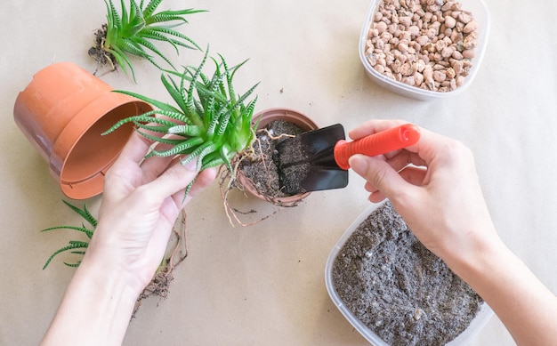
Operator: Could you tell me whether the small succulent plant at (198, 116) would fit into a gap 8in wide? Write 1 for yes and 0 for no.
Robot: 1
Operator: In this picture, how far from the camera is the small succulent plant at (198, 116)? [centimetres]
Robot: That's 55cm.
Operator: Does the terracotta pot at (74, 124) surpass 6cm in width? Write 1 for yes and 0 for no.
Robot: 1
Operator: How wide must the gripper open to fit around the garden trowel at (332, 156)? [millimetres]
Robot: Something like 56mm.
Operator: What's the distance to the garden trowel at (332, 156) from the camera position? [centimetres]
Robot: 60cm.
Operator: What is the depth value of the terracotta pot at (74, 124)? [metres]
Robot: 0.60m or so.
